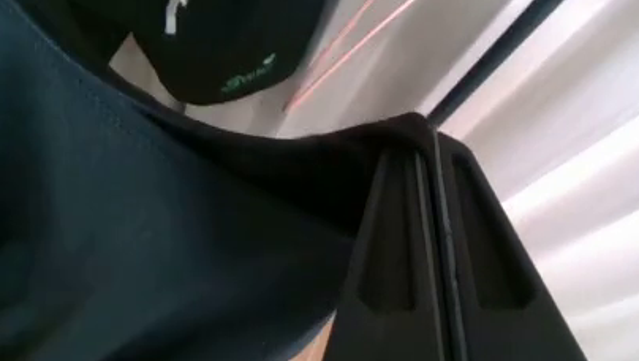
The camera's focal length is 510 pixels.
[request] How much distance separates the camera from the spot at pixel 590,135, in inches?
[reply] 28.6 inches.
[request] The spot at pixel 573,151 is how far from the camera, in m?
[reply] 0.759 metres.
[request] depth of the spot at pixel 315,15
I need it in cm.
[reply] 77.3 centimetres.
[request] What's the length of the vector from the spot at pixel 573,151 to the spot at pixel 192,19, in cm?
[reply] 57.8 centimetres.
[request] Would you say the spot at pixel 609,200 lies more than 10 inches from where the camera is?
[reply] Yes.
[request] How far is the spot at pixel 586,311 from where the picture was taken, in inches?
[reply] 42.5 inches.
